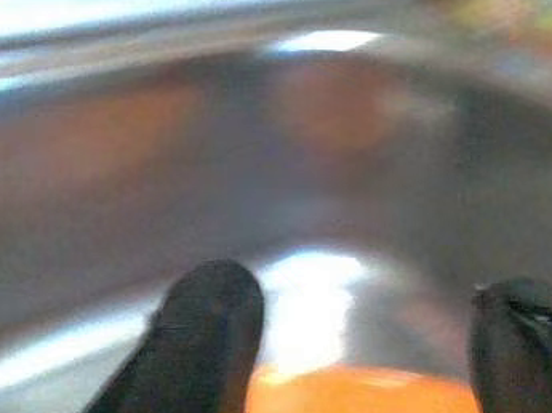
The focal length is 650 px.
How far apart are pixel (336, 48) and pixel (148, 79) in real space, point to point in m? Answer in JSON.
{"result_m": 0.095}
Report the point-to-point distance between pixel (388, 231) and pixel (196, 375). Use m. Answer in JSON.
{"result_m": 0.312}
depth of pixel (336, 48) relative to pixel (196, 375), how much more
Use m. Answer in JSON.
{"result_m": 0.256}
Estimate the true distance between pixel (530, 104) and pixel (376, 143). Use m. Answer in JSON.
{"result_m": 0.083}
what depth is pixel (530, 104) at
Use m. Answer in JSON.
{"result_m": 0.292}
